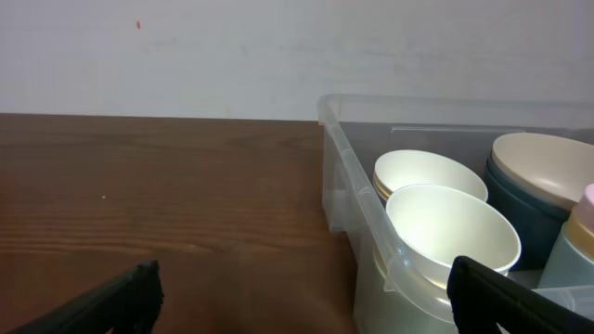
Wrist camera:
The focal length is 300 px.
[request] Looking down from my wrist, is the blue bowl at column 536, row 226 off to my left? Return a boolean.
[reply] False
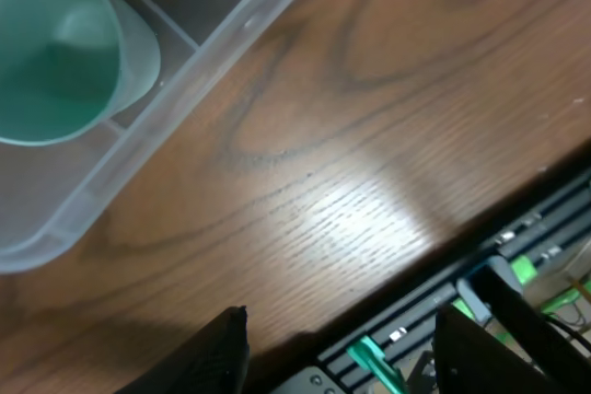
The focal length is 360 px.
[request] Looking down from my wrist, is the teal plastic cup at column 71, row 53 off to my left? Return a boolean.
[reply] True
